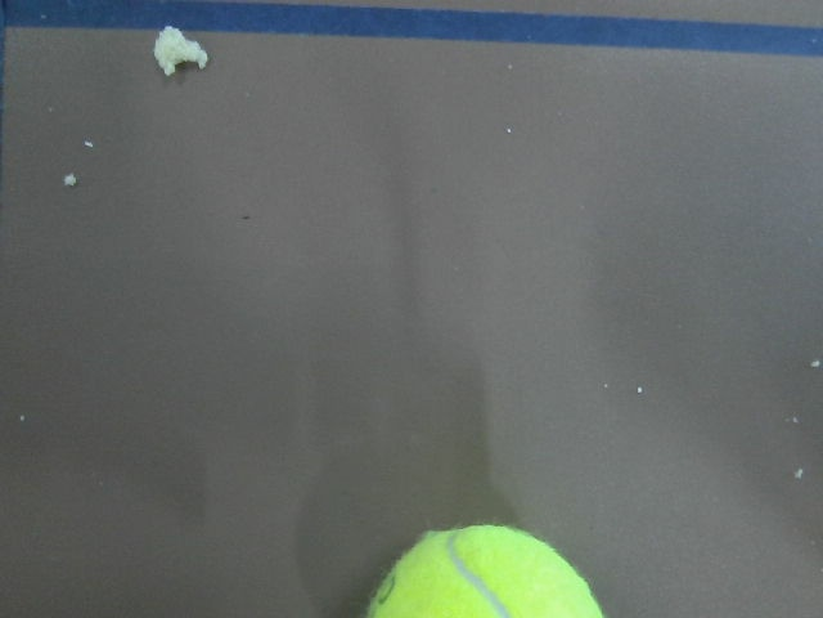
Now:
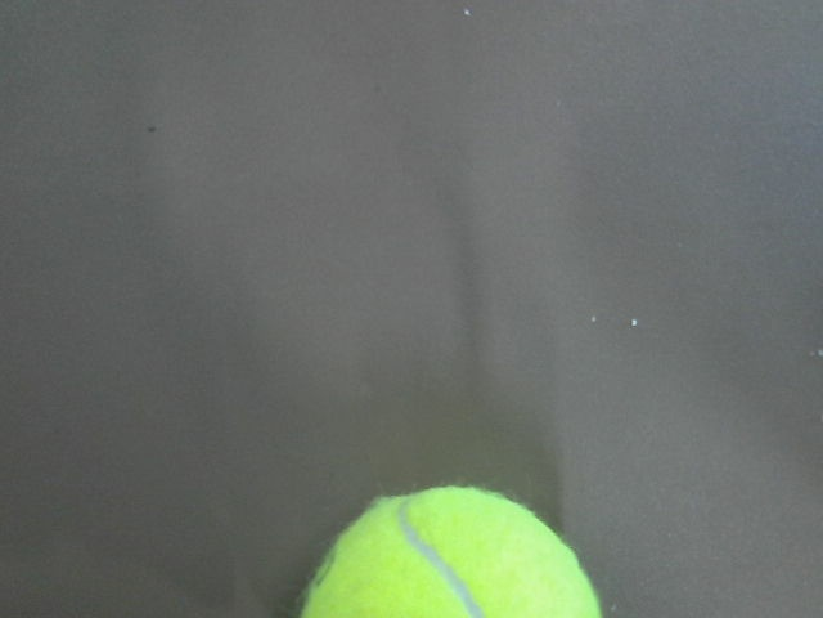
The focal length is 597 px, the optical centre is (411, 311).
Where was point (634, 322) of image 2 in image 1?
[639, 389]
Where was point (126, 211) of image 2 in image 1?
[222, 284]
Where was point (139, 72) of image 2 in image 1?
[238, 170]
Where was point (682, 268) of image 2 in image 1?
[681, 346]
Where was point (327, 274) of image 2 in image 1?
[386, 342]
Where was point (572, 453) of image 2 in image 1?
[585, 498]
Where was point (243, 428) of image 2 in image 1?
[312, 467]
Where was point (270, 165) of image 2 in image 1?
[343, 250]
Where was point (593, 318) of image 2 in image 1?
[606, 385]
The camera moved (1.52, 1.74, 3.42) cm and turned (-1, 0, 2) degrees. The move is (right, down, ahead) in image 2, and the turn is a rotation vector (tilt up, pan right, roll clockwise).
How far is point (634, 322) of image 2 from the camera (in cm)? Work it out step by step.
Match in image 1: (639, 389)
Lens distortion: small
Without the rotation = (639, 389) rotated by (1, 0, -2) degrees = (641, 370)
Disparity in y = 370 - 322 = 48 px
Pixels from centre = 370 - 311 = 59 px
Depth = (focal length · move down - pixels from centre · move ahead) / disparity = (597 · 1.74 - 59 · 3.42) / 48 = (1038.78 - 201.78) / 48 = 837 / 48 = 17.4 cm
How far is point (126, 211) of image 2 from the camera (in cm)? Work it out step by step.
Match in image 1: (222, 284)
Lens distortion: small
Without the rotation = (222, 284) rotated by (1, 0, -2) degrees = (221, 280)
Disparity in x = 221 - 126 = 95 px
Pixels from centre = 221 - 411 = -190 px
Depth = (focal length · move right - pixels from centre · move ahead) / disparity = (597 · 1.52 - (-190) · 3.42) / 95 = (907.44 - (-649.8)) / 95 = 1557.24 / 95 = 16.4 cm
